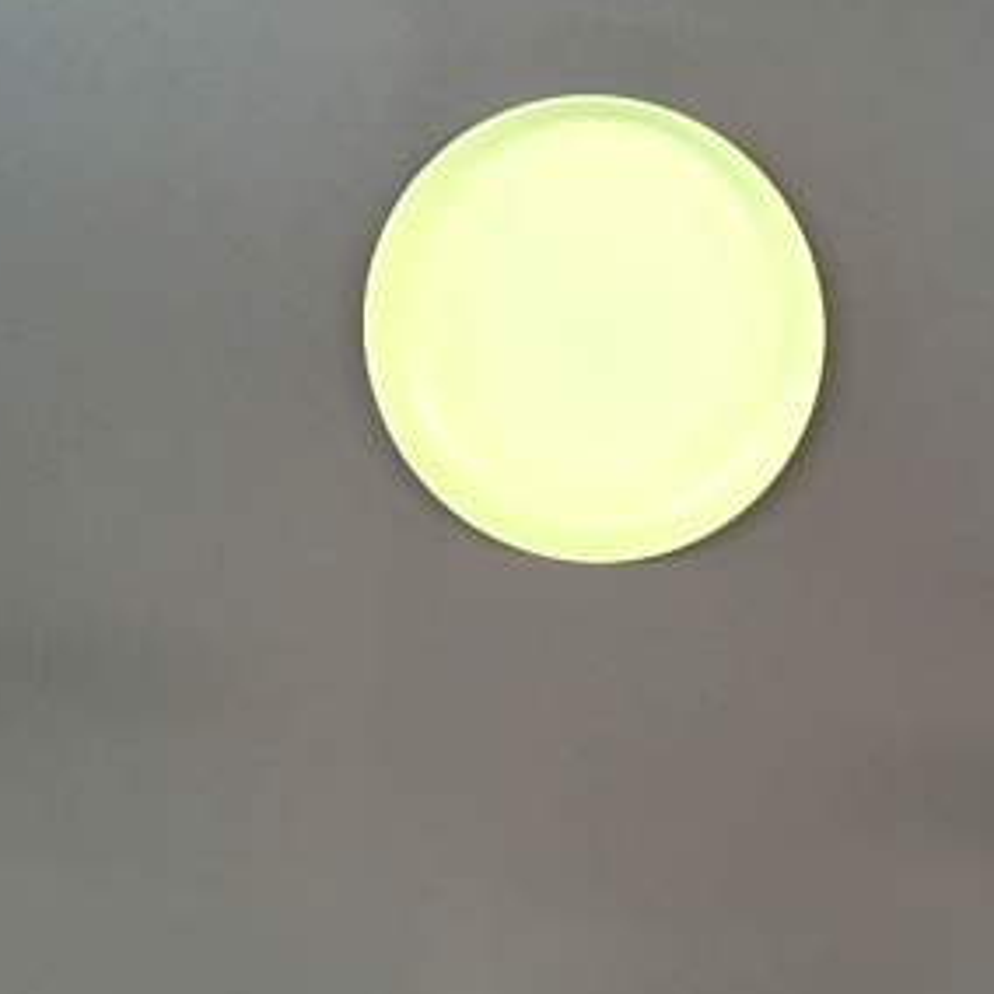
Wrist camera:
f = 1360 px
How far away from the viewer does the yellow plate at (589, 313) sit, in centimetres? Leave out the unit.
55.8
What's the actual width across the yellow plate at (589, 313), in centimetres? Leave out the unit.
18.7
